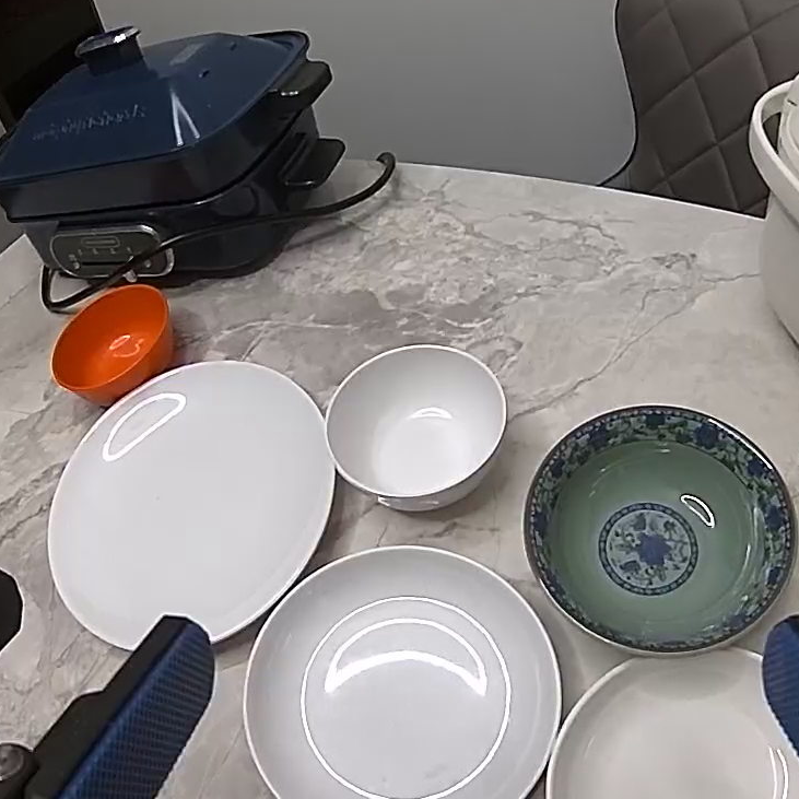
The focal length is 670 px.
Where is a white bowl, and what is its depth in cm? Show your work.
Position in the image: (419, 437)
Opposite edges: (345, 379), (488, 467)
Size in the image = sqrt((488 - 345)**2 + (467 - 379)**2) = 168 px
True size ~ 10.4 cm
Depth = focal length * true size / size in the image = 670 * 10.4 / 168 = 41.5 cm
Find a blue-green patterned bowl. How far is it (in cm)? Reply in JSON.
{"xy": [659, 530], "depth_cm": 37.4}
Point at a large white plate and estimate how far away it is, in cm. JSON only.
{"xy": [189, 497], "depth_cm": 41.9}
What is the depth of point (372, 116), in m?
1.01
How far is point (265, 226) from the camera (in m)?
0.52
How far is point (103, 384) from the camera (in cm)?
43.0
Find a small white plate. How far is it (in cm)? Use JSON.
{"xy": [686, 787], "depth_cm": 29.6}
